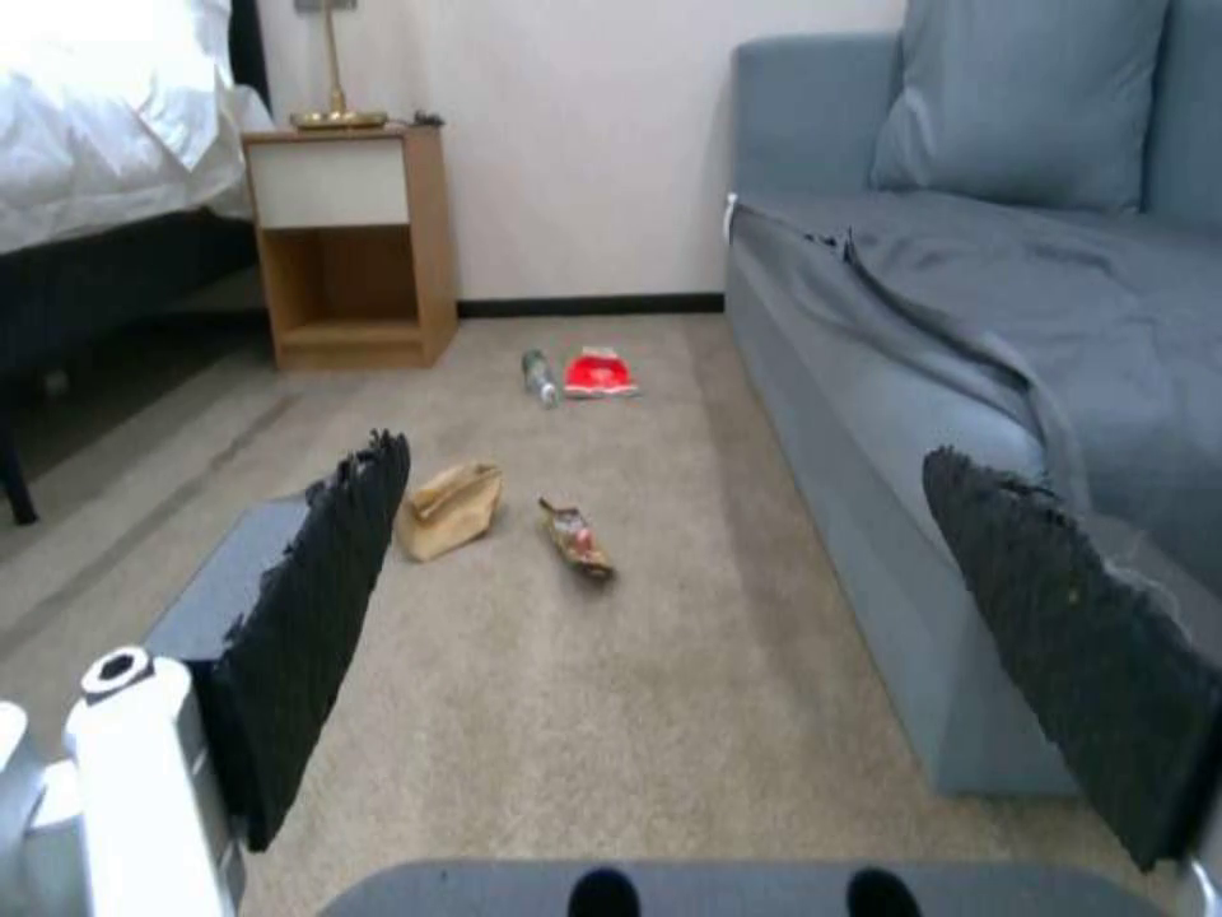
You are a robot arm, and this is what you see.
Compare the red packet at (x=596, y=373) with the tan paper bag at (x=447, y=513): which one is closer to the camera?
the tan paper bag

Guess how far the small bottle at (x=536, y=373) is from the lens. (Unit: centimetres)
140.2 centimetres

